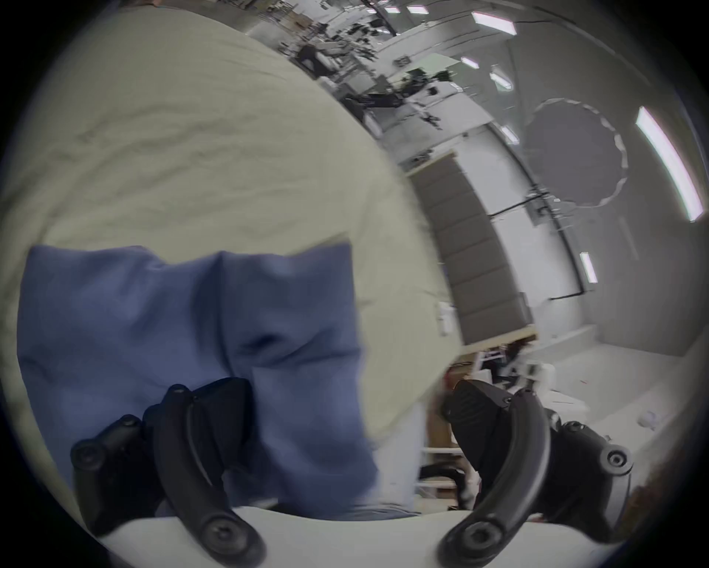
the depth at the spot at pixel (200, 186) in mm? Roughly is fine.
146 mm
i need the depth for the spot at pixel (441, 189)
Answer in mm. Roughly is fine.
1116 mm
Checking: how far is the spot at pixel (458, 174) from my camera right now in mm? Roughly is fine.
1059 mm
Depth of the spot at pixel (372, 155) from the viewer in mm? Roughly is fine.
719 mm
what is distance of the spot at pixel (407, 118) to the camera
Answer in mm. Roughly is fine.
2694 mm
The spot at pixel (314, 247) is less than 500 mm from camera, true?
Yes
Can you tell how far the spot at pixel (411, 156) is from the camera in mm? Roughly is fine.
2511 mm
